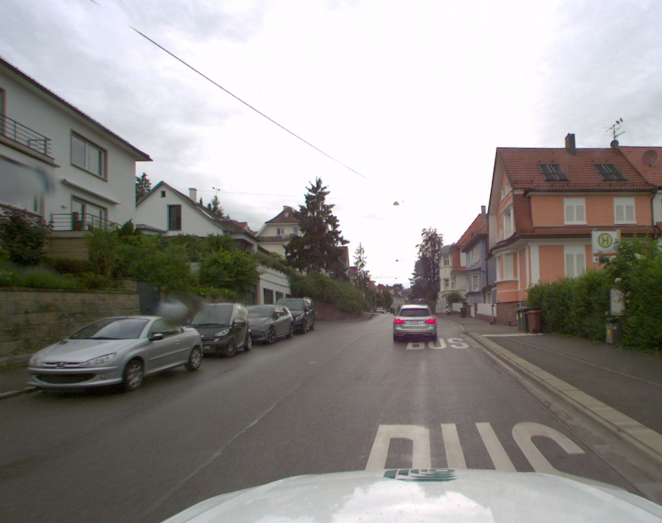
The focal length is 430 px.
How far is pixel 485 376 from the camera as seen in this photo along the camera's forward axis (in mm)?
8366

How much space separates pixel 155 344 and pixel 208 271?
1698 centimetres

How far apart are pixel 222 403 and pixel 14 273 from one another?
29.1 ft

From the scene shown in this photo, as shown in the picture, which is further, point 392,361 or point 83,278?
point 83,278

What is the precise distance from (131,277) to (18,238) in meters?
5.38

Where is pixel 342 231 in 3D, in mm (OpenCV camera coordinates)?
(1659, -3155, 48457)

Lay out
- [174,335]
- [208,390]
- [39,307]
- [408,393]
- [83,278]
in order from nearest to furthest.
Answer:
[408,393] → [208,390] → [174,335] → [39,307] → [83,278]

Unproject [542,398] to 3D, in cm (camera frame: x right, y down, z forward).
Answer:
(335, 212, 623)

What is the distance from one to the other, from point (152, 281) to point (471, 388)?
1580 cm

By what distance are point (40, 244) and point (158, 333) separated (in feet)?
28.1

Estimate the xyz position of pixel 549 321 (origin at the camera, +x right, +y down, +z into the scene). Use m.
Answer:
(8.81, 2.35, 16.09)

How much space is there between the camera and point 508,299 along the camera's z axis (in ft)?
95.0

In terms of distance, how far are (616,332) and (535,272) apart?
16191mm

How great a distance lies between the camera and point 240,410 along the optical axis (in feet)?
21.8

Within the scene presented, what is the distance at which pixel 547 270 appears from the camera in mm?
25930

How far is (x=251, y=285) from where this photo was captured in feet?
91.0

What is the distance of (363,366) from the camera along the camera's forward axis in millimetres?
10409

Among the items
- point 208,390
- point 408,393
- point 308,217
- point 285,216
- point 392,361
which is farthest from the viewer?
point 285,216

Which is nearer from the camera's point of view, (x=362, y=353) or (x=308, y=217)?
(x=362, y=353)

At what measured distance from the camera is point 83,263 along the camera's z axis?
17.3 meters

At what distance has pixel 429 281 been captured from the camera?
68533mm

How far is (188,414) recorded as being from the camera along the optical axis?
6553 mm

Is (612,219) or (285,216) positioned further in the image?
(285,216)
